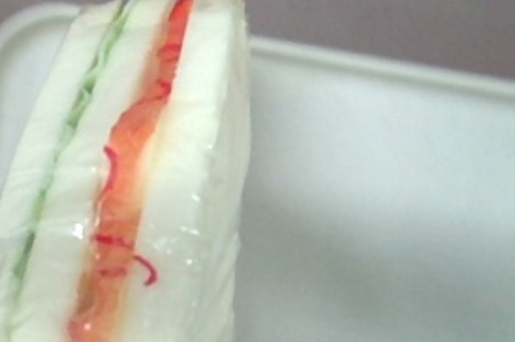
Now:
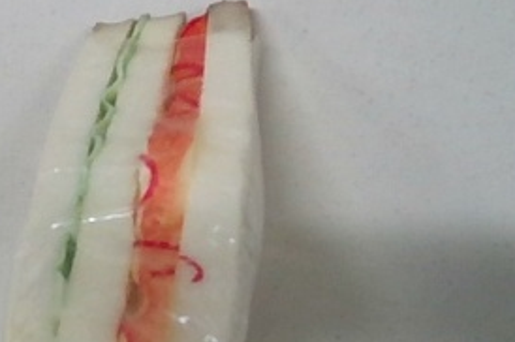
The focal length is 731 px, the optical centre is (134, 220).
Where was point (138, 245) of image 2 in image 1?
moved
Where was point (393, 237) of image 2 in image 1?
out of view
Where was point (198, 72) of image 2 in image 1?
moved
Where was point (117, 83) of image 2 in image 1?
moved
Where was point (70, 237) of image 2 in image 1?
moved
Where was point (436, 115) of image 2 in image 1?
out of view
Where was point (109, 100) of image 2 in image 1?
moved
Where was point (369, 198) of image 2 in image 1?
out of view
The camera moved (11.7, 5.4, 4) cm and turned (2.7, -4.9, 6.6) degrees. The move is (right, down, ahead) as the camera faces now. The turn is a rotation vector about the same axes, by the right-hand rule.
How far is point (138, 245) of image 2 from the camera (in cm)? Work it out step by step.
Same point in image 1: it moved, so can't triangulate
Estimated depth ~ 14.9 cm
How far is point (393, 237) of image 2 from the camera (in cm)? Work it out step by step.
Same point in image 1: out of view, so can't triangulate
Estimated depth ~ 20.2 cm
